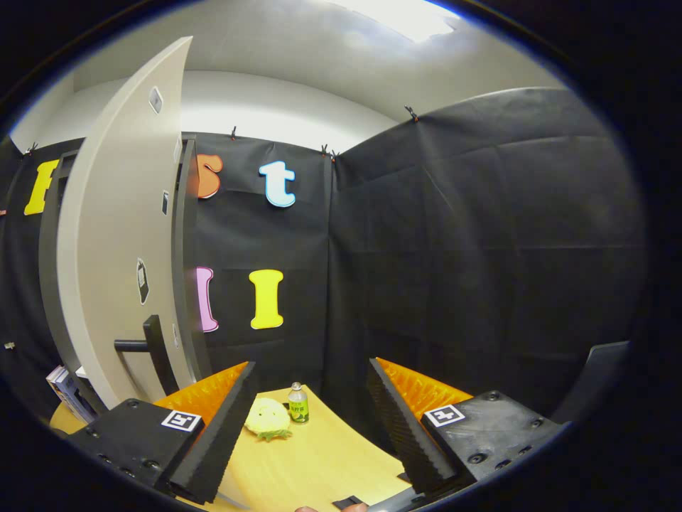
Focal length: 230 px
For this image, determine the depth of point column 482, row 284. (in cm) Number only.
67.5
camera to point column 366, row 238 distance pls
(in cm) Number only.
110.5
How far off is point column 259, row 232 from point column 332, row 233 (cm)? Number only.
41.6
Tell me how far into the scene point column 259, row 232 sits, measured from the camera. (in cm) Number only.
105.1
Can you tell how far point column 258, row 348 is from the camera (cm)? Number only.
100.9
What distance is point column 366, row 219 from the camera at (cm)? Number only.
111.0
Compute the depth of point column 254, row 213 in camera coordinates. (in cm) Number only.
104.0
